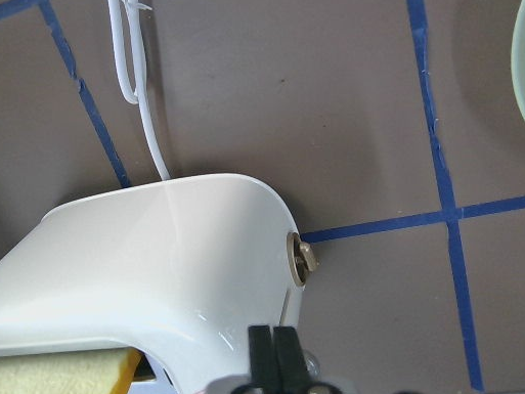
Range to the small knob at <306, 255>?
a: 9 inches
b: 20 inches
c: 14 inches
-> c
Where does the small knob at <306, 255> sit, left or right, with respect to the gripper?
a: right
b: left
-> a
